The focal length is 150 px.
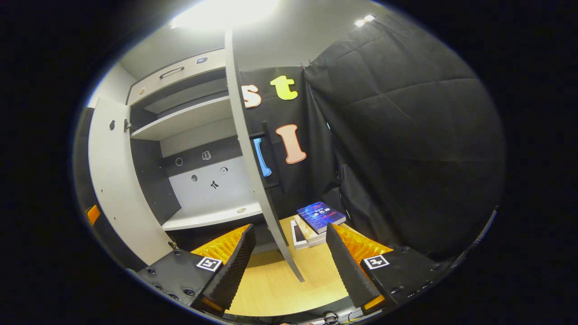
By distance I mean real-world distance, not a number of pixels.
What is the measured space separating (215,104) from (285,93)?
2.659ft

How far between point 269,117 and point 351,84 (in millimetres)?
620

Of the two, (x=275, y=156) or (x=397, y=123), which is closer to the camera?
(x=397, y=123)

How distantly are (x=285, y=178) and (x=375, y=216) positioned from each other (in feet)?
2.51

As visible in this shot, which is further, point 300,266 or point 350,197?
point 350,197

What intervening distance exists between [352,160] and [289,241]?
0.75 meters

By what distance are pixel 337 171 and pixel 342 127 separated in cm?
40.8

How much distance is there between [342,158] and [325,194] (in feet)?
1.21

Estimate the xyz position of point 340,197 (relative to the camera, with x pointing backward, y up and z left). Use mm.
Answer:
(-1121, -297, -420)

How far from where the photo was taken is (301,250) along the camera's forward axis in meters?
0.62

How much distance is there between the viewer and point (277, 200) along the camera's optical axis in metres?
1.00

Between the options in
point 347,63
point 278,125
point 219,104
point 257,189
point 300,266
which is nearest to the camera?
point 257,189

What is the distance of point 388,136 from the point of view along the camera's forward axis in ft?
1.99

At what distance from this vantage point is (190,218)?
452 mm

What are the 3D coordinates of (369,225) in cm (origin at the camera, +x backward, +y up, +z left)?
(-92.8, -53.6, -63.0)

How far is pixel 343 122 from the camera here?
927mm

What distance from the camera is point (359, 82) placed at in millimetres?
622

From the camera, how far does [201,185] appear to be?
614 millimetres

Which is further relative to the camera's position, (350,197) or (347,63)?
(350,197)

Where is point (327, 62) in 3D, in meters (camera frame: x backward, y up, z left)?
(-0.776, 0.863, -0.272)

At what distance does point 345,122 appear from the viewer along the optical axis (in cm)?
91.0

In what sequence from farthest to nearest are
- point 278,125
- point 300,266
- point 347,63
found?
point 278,125
point 347,63
point 300,266

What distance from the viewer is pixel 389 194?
72.7 cm
